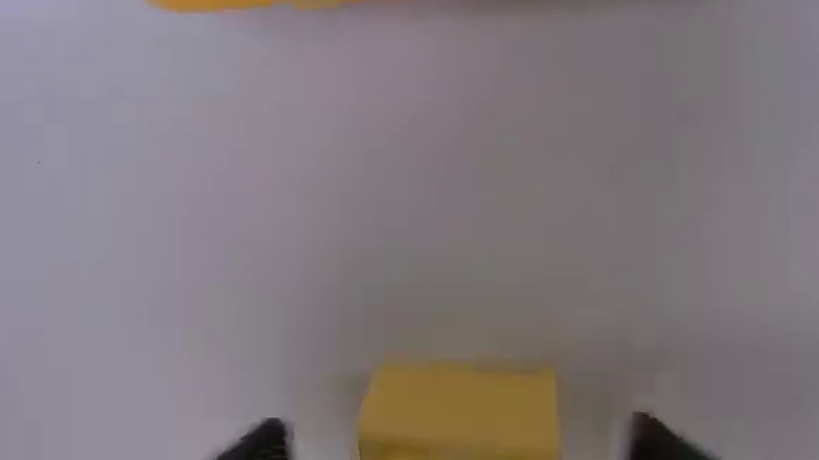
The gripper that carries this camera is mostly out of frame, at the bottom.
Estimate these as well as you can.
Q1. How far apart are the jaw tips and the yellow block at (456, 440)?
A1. 1.4 cm

